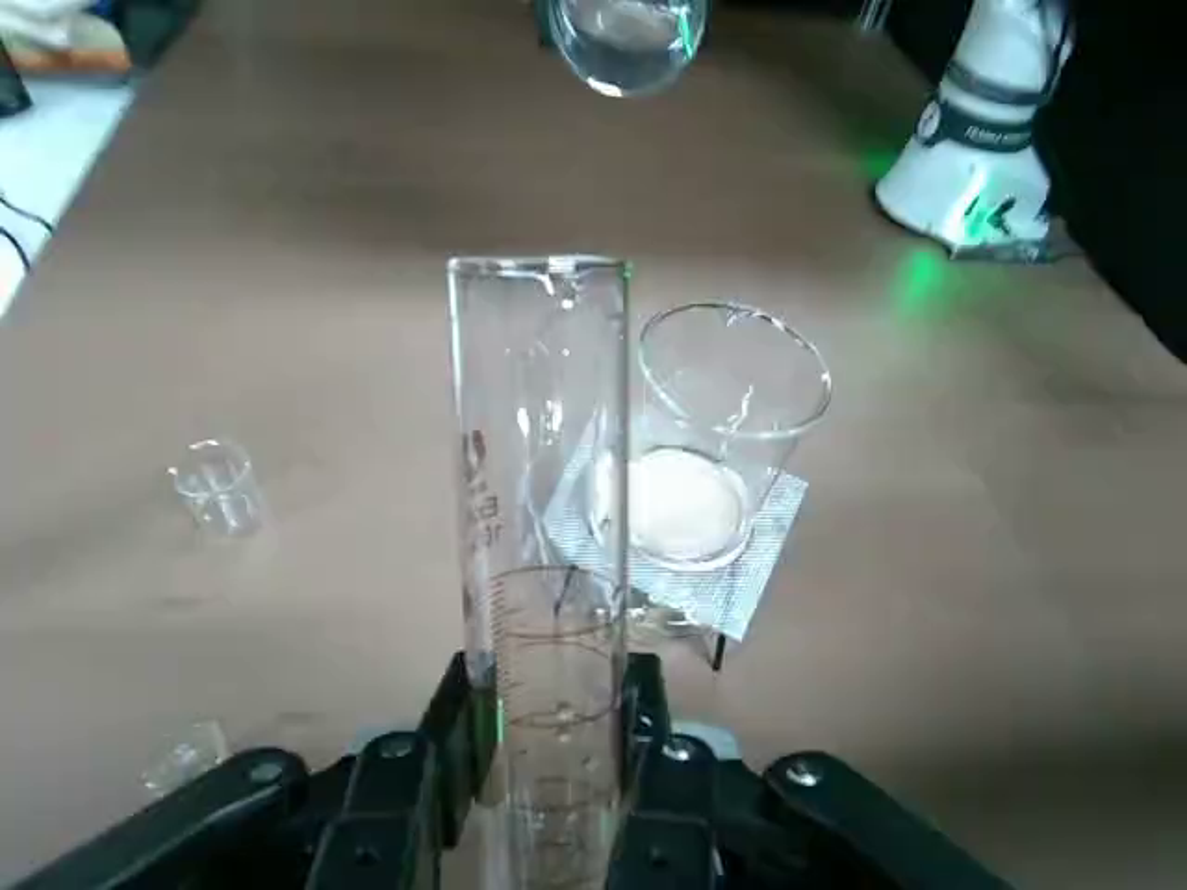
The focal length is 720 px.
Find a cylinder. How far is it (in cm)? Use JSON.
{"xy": [538, 323], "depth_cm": 11.6}
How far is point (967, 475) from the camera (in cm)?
65.2
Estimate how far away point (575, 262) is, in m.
0.113
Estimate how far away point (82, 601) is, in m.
0.477
